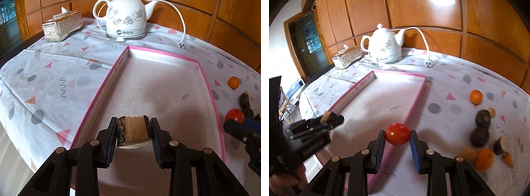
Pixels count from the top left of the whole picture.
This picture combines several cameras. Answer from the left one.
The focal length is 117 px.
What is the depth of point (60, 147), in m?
0.066
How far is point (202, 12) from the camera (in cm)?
35.6
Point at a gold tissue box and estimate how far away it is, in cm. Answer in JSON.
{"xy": [62, 25], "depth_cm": 35.7}
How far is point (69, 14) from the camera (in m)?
0.371
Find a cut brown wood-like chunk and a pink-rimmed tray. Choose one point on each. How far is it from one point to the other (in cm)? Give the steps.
Cut brown wood-like chunk: at (132, 133), depth ~ 9.3 cm
Pink-rimmed tray: at (201, 74), depth ~ 23.1 cm
Offset in the image plane ~ 17.1 cm
Depth offset = 23.1 - 9.3 = 13.8 cm
Total distance = sqrt(offset in the image plane**2 + depth offset**2) = sqrt(17.1**2 + 13.8**2) = 22.0 cm
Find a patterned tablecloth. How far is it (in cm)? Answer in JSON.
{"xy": [49, 79], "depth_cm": 22.5}
